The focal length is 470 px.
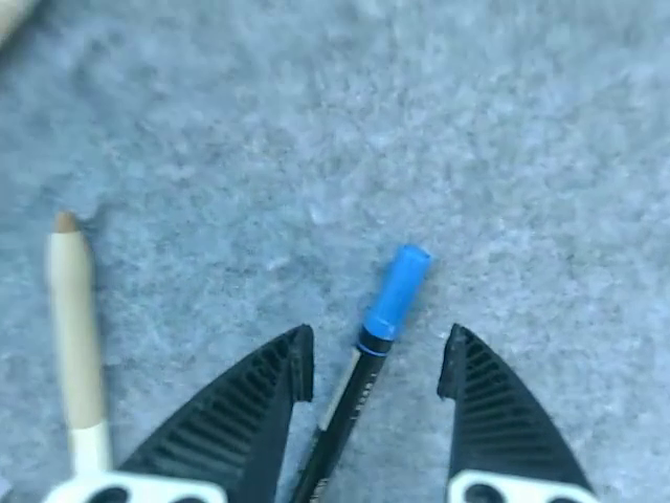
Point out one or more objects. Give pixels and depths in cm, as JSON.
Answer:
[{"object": "pen", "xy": [393, 293], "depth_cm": 12.6}]

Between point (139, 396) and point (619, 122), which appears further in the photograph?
point (139, 396)

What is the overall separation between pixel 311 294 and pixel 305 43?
0.218ft

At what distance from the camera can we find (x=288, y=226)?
0.428 ft

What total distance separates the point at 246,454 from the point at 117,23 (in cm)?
11.0

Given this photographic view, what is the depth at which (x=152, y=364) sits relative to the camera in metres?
0.148

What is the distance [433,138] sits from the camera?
4.73 inches

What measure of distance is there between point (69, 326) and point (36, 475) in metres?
0.069

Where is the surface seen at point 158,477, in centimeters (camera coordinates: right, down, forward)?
(-3.1, 3.7, 7.8)

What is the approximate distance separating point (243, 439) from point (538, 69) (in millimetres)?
105

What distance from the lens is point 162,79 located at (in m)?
0.124

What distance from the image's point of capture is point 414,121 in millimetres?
120

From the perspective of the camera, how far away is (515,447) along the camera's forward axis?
86mm

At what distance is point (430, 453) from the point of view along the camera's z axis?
0.145 meters

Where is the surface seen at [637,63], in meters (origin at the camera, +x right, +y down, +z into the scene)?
(0.068, -0.044, 0.111)

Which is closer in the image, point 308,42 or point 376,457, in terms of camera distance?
point 308,42

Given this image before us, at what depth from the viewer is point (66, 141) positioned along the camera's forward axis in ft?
0.432
